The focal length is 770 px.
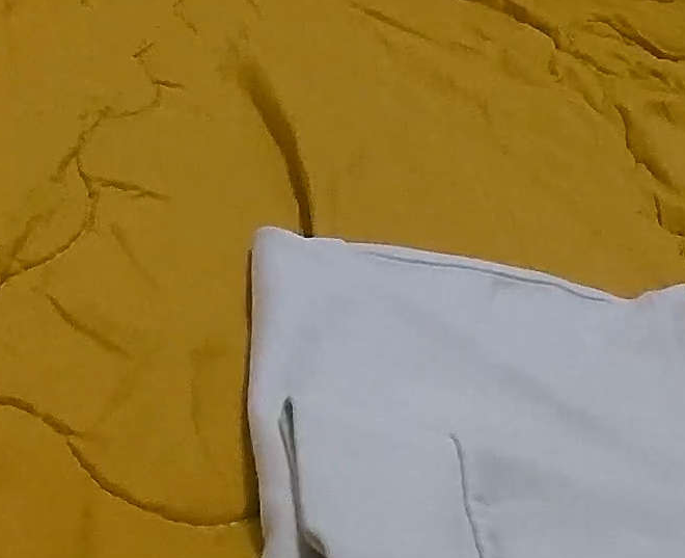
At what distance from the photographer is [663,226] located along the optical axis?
1.621ft

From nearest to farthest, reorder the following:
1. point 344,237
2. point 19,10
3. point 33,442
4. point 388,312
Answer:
1. point 33,442
2. point 388,312
3. point 344,237
4. point 19,10

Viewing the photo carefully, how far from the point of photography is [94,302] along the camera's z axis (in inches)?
9.51

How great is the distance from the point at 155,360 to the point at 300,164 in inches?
5.76

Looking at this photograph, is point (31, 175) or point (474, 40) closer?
point (31, 175)

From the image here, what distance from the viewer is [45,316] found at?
230 mm

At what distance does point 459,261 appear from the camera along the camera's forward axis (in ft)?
1.06

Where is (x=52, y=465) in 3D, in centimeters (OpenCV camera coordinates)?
(-7.6, 4.6, 18.7)

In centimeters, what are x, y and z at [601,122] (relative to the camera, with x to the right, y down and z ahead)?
(20.8, -13.6, 60.1)

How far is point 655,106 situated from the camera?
2.209 feet

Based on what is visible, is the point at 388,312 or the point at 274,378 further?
the point at 388,312

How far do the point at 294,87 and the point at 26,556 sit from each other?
0.32 m

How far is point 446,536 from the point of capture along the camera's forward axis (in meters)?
0.18

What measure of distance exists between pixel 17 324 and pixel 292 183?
0.497 ft

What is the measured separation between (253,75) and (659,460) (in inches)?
11.71

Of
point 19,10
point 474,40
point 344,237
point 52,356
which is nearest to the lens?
point 52,356

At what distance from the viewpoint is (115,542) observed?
0.17 m

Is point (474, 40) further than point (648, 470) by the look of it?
Yes

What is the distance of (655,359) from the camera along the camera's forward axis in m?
0.32

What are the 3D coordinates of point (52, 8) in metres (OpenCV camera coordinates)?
(-0.176, -0.173, 0.432)

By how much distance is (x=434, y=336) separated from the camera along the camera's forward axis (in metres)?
0.27

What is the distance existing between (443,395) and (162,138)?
18.0cm

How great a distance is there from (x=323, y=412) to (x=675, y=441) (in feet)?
0.49
